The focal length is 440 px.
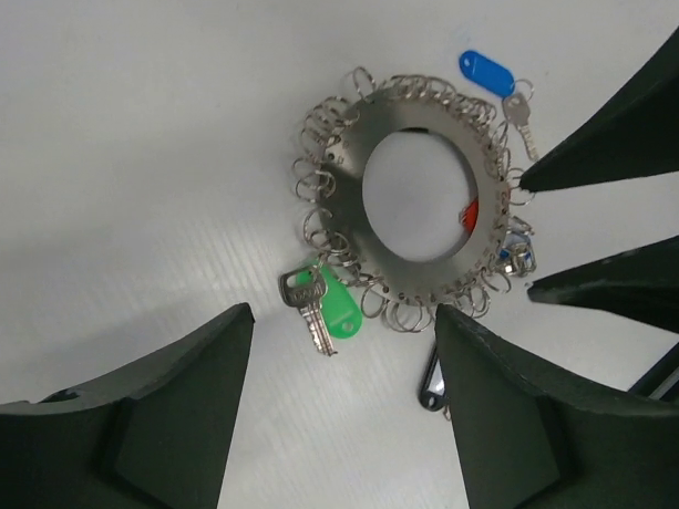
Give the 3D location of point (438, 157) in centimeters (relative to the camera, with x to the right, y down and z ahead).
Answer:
(6.4, -6.3, 28.3)

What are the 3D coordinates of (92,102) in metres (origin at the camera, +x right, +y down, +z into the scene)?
(-0.115, -0.071, 0.204)

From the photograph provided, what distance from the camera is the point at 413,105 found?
0.905 feet

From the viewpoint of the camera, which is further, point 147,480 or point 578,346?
point 578,346

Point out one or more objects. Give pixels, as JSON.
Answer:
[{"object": "keyring", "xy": [349, 166]}]

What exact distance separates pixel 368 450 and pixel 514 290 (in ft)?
0.485

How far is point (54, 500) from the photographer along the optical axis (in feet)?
0.180

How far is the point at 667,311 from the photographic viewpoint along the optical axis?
14.6 cm

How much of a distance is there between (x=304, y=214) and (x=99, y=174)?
101mm

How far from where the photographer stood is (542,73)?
0.329 m

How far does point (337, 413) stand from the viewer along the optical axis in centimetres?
24.1

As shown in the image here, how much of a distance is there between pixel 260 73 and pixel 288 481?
21.9cm

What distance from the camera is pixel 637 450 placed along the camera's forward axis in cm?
4.7

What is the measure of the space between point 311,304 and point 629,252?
151mm

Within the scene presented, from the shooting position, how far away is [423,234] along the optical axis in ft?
0.898

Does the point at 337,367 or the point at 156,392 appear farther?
the point at 337,367

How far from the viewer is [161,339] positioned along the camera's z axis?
8.20 inches

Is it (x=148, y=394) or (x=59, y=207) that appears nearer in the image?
(x=148, y=394)
